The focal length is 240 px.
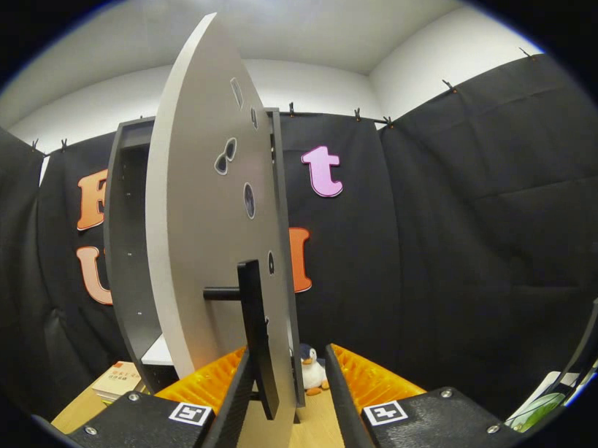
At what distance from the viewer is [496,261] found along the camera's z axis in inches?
25.72

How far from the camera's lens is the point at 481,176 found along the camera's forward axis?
70.5 centimetres

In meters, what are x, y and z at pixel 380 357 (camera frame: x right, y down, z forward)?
(0.422, 0.756, 0.979)

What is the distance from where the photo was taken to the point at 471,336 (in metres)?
0.69

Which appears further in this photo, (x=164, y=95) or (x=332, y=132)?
(x=332, y=132)

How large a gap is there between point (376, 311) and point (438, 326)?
31.9 cm

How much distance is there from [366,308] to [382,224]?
0.45 m

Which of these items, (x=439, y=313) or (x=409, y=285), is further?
(x=409, y=285)

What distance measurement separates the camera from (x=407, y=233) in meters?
1.06

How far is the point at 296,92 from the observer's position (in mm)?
1306

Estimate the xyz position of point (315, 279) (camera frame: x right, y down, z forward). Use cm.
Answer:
(6.8, 26.5, 98.0)

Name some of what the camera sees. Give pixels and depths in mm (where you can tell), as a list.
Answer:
- small penguin toy (312, 370): 628 mm
- grey shoe cabinet (123, 232): 420 mm
- tan box (120, 379): 433 mm
- black bar handle (258, 327)

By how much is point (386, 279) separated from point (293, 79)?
1.52m

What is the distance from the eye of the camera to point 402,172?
1086 millimetres

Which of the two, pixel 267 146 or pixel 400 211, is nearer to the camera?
pixel 267 146

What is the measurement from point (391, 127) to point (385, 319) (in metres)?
1.13

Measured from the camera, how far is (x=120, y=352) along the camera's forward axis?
0.69 m

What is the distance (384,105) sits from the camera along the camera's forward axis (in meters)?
1.48
